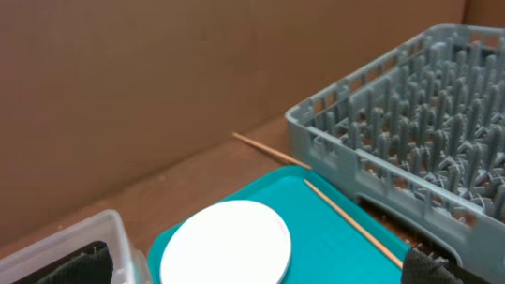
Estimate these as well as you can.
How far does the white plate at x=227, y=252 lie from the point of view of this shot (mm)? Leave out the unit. 439
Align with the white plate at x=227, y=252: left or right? left
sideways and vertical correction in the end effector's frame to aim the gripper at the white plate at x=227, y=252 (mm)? left 45; down 253
